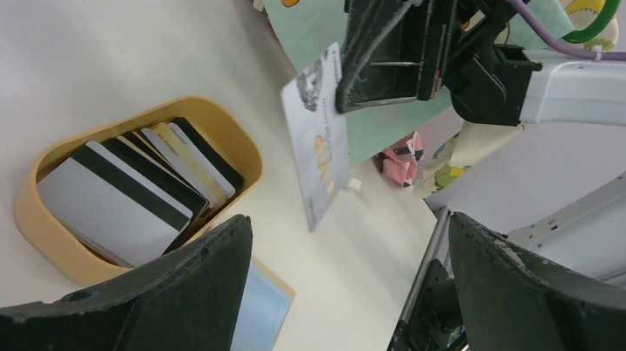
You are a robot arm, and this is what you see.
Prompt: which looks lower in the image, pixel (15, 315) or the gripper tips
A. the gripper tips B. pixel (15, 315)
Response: B

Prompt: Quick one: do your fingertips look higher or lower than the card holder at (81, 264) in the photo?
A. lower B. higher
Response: B

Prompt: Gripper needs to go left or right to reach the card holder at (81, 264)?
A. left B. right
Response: A

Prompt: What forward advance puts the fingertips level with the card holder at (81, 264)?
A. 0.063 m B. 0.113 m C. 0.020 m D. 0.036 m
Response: C

